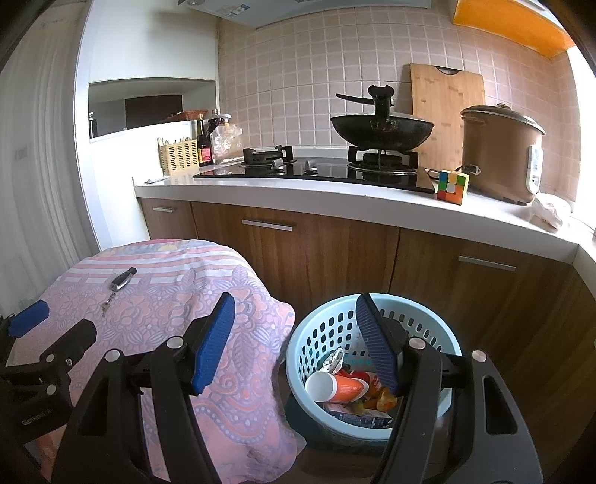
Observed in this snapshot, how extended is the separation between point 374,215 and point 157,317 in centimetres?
40.7

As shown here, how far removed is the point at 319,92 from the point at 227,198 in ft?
2.227

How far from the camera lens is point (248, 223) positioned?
1.829ft

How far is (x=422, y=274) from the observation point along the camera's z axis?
415 millimetres

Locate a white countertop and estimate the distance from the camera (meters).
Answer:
(298, 194), 0.456 meters

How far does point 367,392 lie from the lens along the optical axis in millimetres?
395

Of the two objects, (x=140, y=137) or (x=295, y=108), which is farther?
(x=295, y=108)

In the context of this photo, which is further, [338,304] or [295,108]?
[295,108]

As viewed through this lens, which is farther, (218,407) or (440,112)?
(440,112)

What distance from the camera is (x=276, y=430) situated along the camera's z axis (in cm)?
20.8

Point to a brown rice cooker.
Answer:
(499, 153)

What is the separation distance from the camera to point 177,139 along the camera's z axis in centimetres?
91.8

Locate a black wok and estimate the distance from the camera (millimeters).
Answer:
(382, 130), 472 millimeters

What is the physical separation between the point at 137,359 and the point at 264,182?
1.635 feet

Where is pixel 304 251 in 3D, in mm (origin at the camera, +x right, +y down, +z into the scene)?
(16, 21, 529)

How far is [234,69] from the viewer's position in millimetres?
952

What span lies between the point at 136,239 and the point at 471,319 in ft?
3.938

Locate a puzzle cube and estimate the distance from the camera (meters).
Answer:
[453,186], 0.341 meters

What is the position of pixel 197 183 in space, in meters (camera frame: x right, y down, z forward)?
(-0.287, -0.169, 0.603)

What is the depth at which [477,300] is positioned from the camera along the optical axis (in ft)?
1.206

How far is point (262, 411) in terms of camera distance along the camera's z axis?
20.8 centimetres

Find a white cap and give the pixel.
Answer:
(332, 387)
